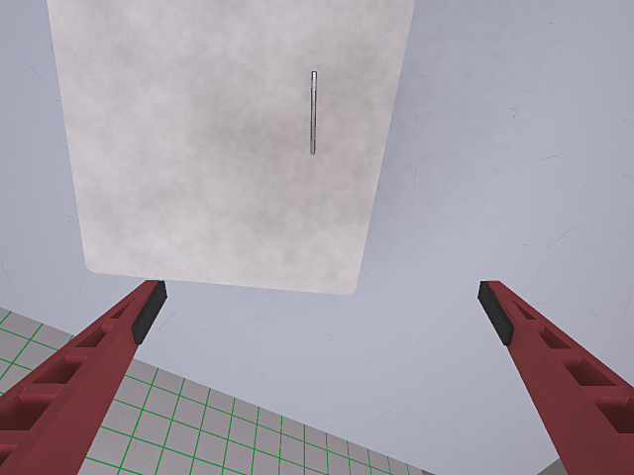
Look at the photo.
gripper advance to level with the driver bit near (313, 111) ... 10.4 inches
the driver bit near (313, 111) alignment move from the tool axis ... 0.3 inches to the left / 0.3 inches up
forward distance from the jaw tips along the tool axis to the spot at (458, 236) ... 11.1 inches
the spot at (609, 239) left/right of gripper ... Right
